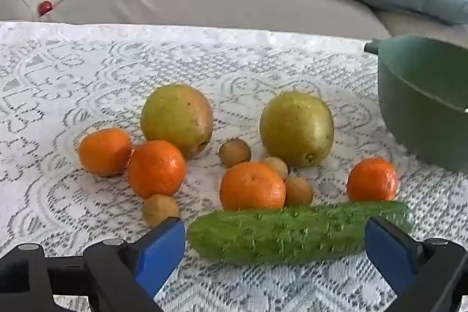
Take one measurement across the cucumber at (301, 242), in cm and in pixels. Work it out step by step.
Real size ≈ 3.9 cm
Endpoints: (298, 205), (303, 264)
Apparent size = √((303 − 298)² + (264 − 205)²) = 59 px
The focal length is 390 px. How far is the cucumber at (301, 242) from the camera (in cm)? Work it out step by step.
Depth = focal length × real size ÷ apparent size = 390 × 3.9 ÷ 59 = 25.8 cm
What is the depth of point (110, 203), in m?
0.283
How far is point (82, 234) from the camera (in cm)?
25.3
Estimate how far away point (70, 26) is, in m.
0.582
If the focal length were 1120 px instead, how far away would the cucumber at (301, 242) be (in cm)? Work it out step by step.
Depth = focal length × real size ÷ apparent size = 1120 × 3.9 ÷ 59 = 74.0 cm
